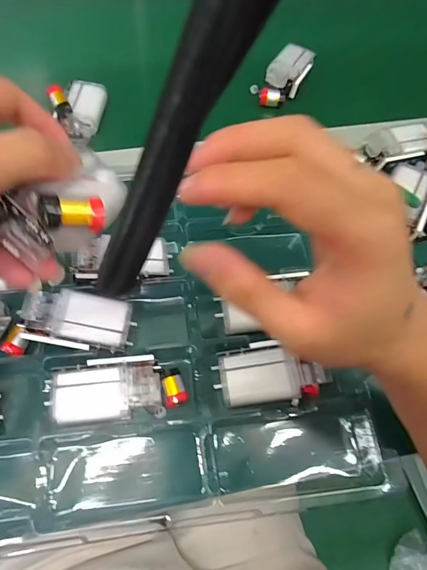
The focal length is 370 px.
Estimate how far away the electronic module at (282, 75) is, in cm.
43.3
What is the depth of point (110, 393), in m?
0.266
